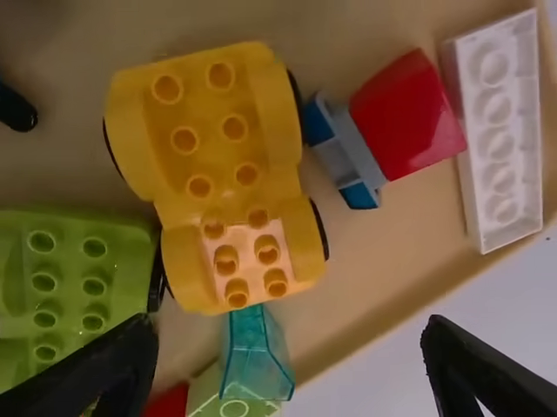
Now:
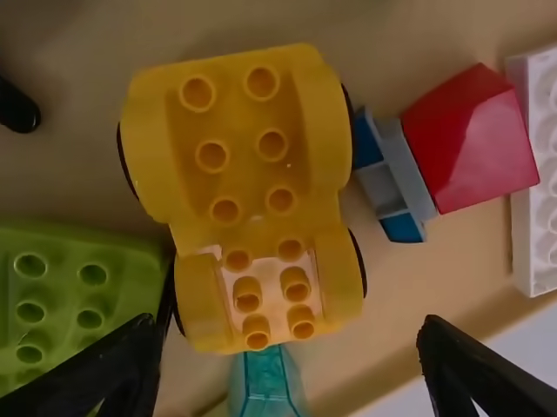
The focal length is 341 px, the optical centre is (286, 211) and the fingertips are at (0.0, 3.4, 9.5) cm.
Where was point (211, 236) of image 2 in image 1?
[189, 210]
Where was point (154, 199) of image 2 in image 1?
[138, 180]
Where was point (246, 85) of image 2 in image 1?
[208, 79]
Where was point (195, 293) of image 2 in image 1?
[180, 260]
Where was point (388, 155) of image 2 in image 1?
[338, 132]
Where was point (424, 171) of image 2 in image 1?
[371, 145]
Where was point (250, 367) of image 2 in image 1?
[235, 325]
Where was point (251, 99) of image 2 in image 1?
[212, 91]
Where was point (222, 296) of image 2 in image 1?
[204, 262]
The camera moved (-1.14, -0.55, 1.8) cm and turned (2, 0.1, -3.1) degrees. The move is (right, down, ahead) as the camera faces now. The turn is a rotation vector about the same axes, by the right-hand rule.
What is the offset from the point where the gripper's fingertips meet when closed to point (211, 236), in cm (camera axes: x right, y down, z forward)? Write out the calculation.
Same point in image 1: (189, 210)
Lens distortion: small
Corrected for the turn = (189, 210) rotated by (-2, -0.1, 3.1) degrees = (188, 217)
Disparity in x = 188 - 211 = -23 px
Pixels from centre = 188 - 286 = -98 px
Depth = (focal length * move right - pixels from centre * move ahead) / disparity = (341 * (-1.14) - (-98) * 1.8) / (-23) = (-388.74 - (-176.4)) / (-23) = -212.34 / (-23) = 9.2 cm
Right of the camera = (x - centre x) * depth / focal length = (211 - 286) * 9.2 / 341 = -2.0 cm
Down from the camera = (y - centre y) * depth / focal length = (236 - 211) * 9.2 / 341 = 0.7 cm
From the fingertips = (right, down, depth) - fingertips = (-2.0, 0.7, 9.2) - (0.0, 3.4, 9.5) = (-2.0, -2.7, -0.3) cm
Between the fingers? no
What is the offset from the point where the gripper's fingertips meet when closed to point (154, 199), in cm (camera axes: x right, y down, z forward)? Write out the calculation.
Same point in image 1: (138, 180)
Lens distortion: small
Corrected for the turn = (138, 180) rotated by (-2, -0.1, 3.1) degrees = (139, 184)
Disparity in x = 139 - 154 = -15 px
Pixels from centre = 139 - 286 = -147 px
Depth = (focal length * move right - pixels from centre * move ahead) / disparity = (341 * (-1.14) - (-147) * 1.8) / (-15) = (-388.74 - (-264.6)) / (-15) = -124.14 / (-15) = 8.3 cm
Right of the camera = (x - centre x) * depth / focal length = (154 - 286) * 8.3 / 341 = -3.2 cm
Down from the camera = (y - centre y) * depth / focal length = (199 - 211) * 8.3 / 341 = -0.3 cm
From the fingertips = (right, down, depth) - fingertips = (-3.2, -0.3, 8.3) - (0.0, 3.4, 9.5) = (-3.2, -3.7, -1.2) cm
Between the fingers? no
